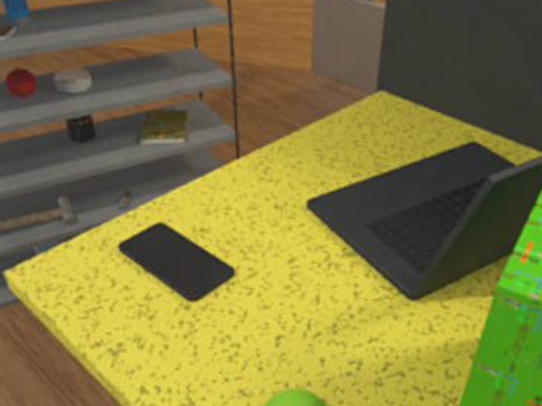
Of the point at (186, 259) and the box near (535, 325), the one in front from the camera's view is the box near (535, 325).
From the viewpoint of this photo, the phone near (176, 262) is 708 mm away.
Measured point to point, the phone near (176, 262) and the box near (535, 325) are 444 mm apart.
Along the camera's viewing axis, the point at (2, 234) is 1584 mm out.
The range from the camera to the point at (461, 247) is 588 mm.
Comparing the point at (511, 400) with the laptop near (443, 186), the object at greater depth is the laptop near (443, 186).
